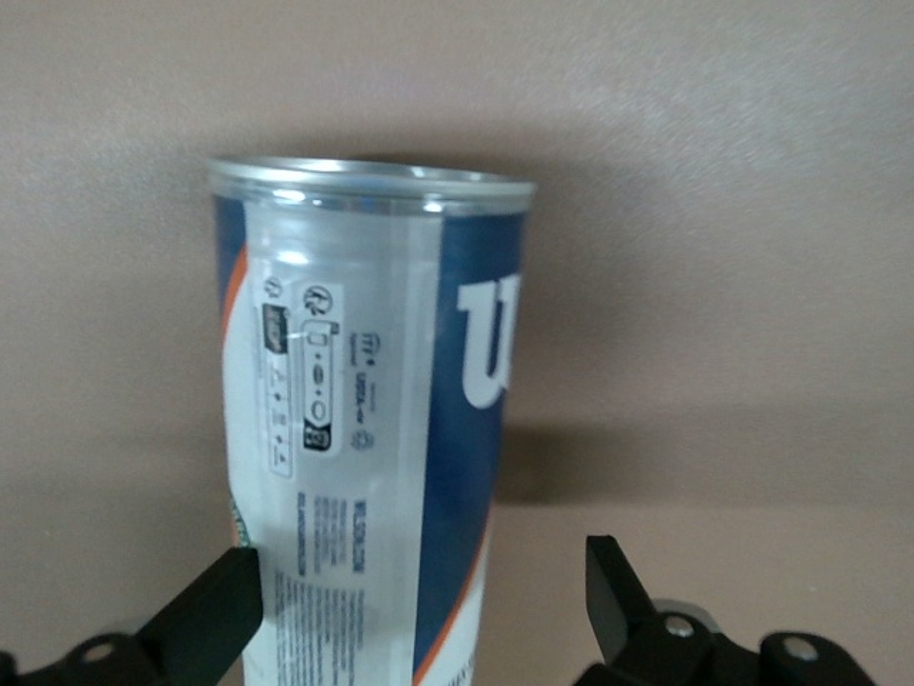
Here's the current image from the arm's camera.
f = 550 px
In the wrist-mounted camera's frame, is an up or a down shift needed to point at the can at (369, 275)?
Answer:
up
